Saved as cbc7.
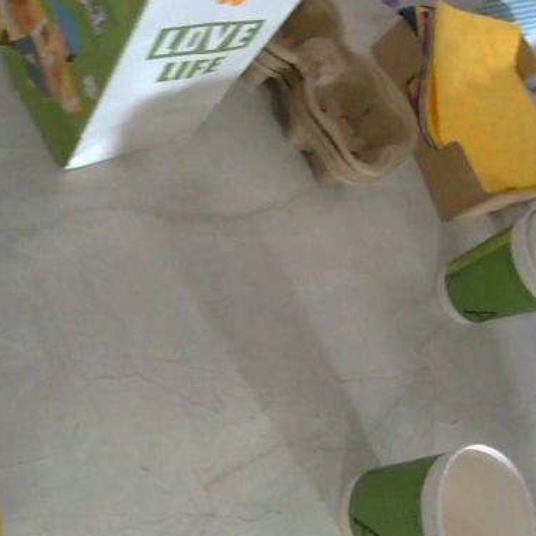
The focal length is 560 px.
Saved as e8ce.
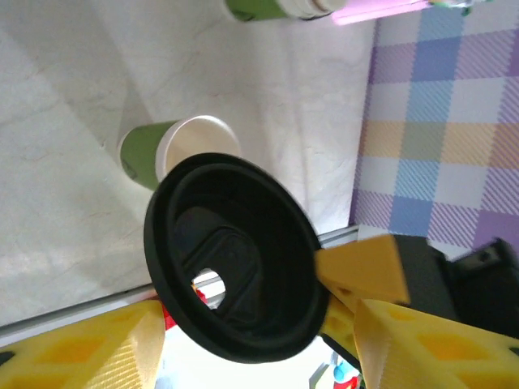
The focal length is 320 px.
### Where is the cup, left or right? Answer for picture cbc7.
right

